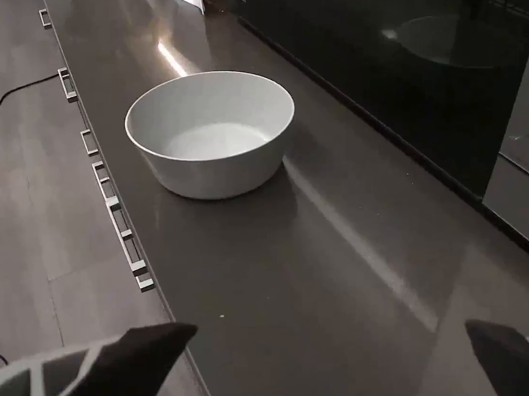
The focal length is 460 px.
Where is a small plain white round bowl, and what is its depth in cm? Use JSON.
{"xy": [211, 130], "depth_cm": 38.4}
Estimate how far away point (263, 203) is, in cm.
32.4
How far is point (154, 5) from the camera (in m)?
0.610
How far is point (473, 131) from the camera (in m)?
0.286
